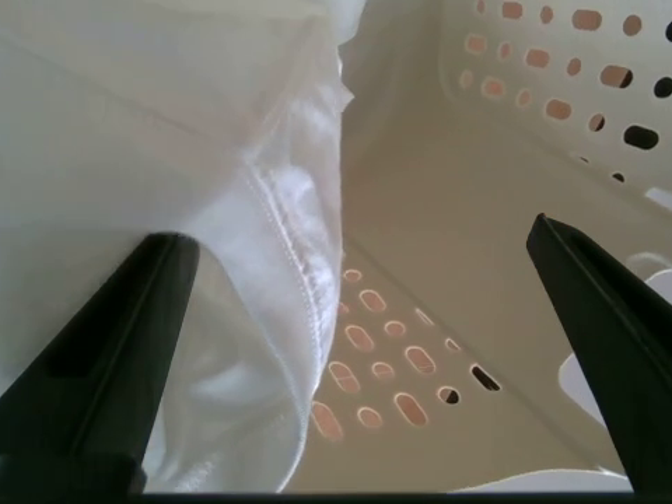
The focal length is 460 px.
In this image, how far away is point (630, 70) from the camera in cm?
33.0

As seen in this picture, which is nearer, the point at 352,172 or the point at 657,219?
the point at 657,219

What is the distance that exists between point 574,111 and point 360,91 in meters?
0.200

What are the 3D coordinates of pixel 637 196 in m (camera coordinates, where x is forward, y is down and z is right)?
(0.330, -0.041, 0.221)

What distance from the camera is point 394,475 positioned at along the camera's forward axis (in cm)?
25.2

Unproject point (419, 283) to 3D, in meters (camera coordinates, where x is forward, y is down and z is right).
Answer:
(0.368, 0.026, 0.067)

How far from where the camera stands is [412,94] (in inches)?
18.76

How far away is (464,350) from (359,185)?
196mm

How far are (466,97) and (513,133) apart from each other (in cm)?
6.6

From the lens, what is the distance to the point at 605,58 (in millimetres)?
341

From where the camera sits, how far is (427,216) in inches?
16.08

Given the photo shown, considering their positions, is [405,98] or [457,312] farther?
[405,98]

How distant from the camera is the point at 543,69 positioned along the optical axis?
0.383 meters

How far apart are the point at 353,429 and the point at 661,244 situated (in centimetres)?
24.8

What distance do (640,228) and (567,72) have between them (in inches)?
5.54

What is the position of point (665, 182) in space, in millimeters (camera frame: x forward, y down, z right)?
(320, -49, 235)

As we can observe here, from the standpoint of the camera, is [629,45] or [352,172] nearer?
[629,45]

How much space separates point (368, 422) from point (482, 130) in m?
0.288

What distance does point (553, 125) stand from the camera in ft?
1.246

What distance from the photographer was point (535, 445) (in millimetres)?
281

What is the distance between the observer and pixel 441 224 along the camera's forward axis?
0.400 m
